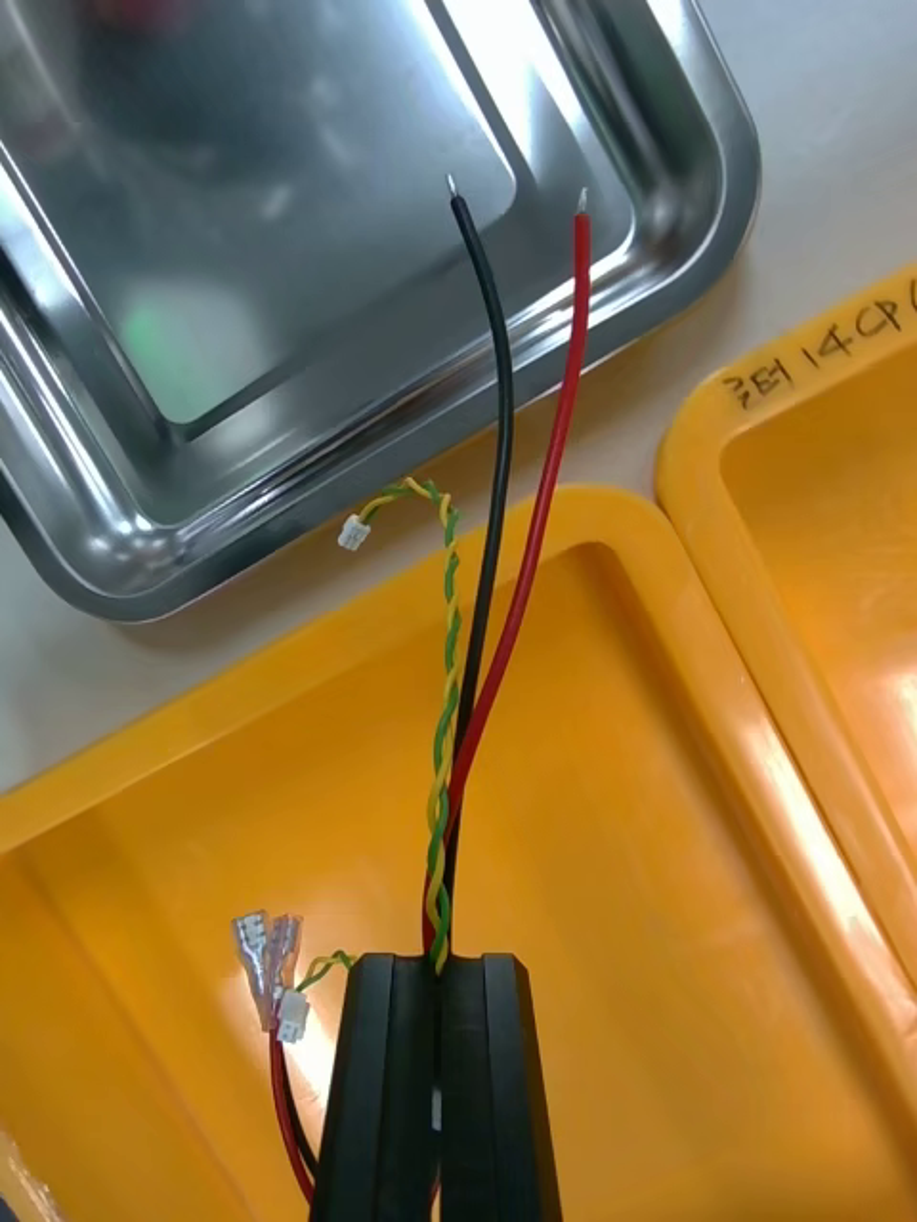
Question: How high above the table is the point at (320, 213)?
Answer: ~0.0 cm

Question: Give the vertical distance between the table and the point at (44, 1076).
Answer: ~4.4 cm

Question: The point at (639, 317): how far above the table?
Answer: ~3.0 cm

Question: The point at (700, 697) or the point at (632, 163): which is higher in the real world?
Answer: the point at (700, 697)

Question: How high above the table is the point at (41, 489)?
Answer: ~2.1 cm

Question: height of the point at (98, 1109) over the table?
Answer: ~3.4 cm

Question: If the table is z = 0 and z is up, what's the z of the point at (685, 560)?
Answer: ~6.7 cm

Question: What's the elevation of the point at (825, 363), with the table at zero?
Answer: ~6.8 cm

